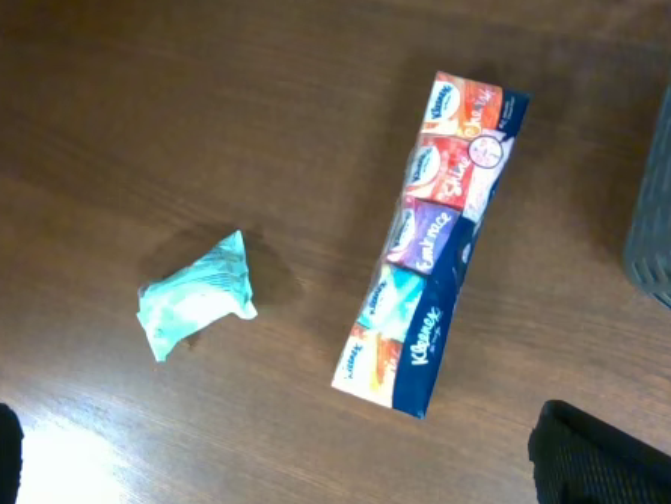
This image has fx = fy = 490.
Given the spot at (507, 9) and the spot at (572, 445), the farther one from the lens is the spot at (507, 9).
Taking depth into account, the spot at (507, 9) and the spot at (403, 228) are 24.0 cm apart.
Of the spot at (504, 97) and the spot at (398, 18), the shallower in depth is the spot at (504, 97).
